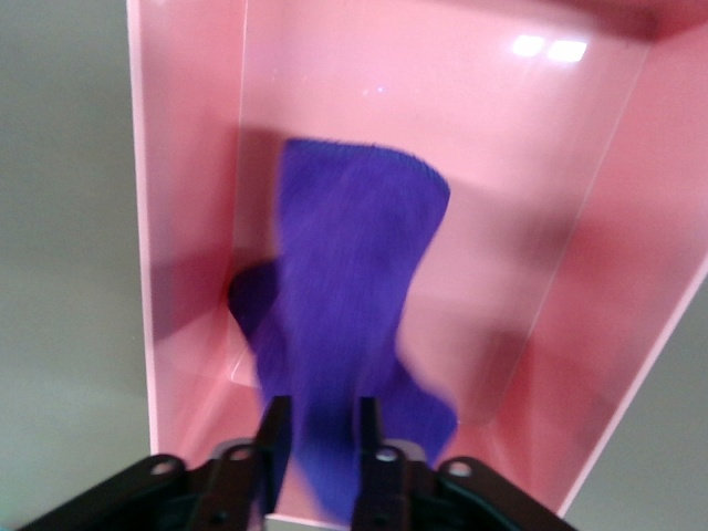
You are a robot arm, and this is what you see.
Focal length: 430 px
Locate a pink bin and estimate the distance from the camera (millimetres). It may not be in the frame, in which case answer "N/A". [188, 221], 220mm
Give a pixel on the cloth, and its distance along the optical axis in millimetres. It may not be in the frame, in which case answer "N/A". [354, 300], 190mm
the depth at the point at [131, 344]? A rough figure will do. 337mm
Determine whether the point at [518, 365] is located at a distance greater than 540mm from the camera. No
